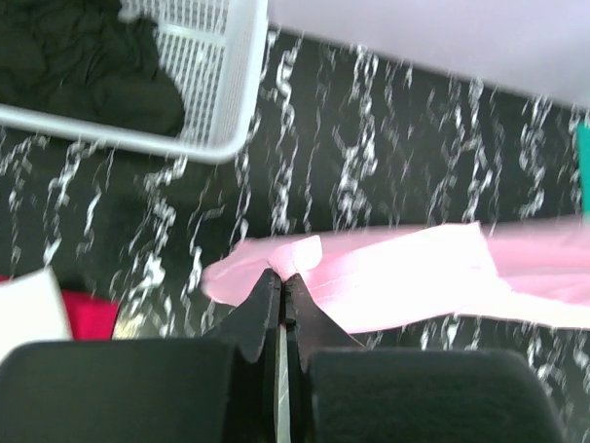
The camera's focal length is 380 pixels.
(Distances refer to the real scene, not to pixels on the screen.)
Between pixel (1, 338) and pixel (450, 81), the distance is 74 centimetres.
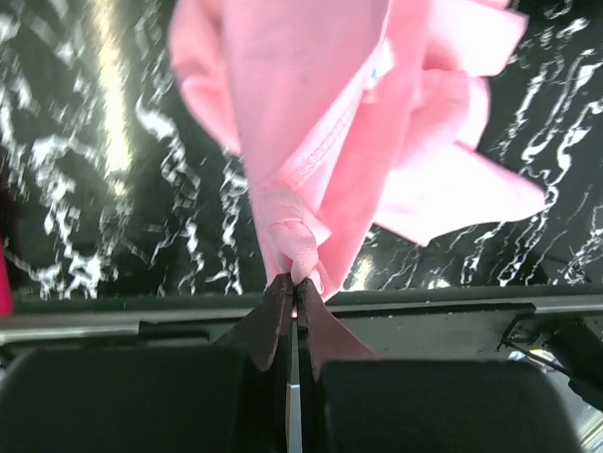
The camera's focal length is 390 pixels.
Between pixel (146, 5) and pixel (70, 143), the distance is 11 centimetres.
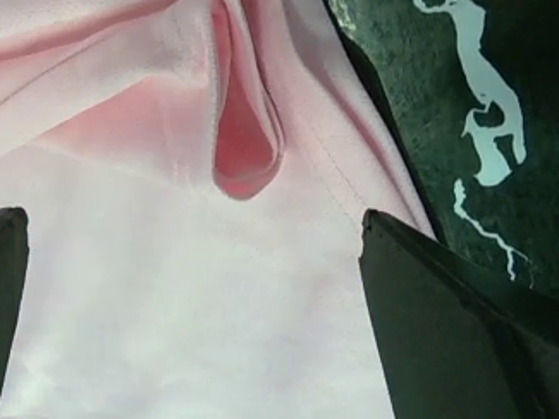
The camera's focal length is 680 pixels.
Between pixel (85, 114) and pixel (472, 406), the distance is 14 centimetres.
